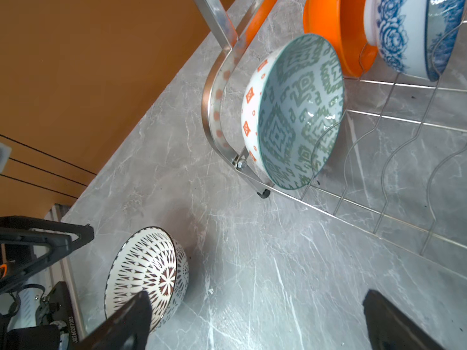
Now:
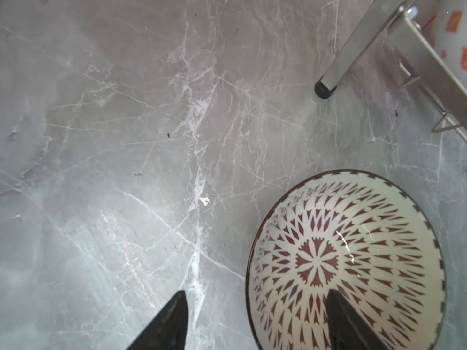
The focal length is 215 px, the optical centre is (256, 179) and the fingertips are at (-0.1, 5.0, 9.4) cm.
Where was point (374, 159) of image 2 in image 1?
[311, 222]
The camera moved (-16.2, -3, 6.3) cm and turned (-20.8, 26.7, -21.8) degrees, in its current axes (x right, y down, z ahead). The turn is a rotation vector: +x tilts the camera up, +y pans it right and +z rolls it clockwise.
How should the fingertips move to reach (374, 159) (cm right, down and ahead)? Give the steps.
In image 1: (311, 222)
Lens distortion: small
Corrected for the turn = (311, 222) rotated by (20.8, -26.7, 21.8) degrees = (205, 141)
Parallax in x = 205 - 374 = -169 px
Pixels from centre = 205 - 256 = -51 px
Depth = (focal length × move right - pixels from centre × move ahead) / parallax = (215 × (-16.2) - (-51) × 6.3) / (-169) = (-3483 - (-321.3)) / (-169) = -3161.7 / (-169) = 18.7 cm
Right of the camera = (x - centre x) × depth / focal length = (374 - 256) × 18.7 / 215 = 10.3 cm
Down from the camera = (y - centre y) × depth / focal length = (159 - 179) × 18.7 / 215 = -1.7 cm
From the fingertips = (right, down, depth) - fingertips = (10.3, -1.7, 18.7) - (-0.1, 5.0, 9.4) = (10.4, -6.7, 9.3) cm
If I closed now, would that point be between the fingertips? no
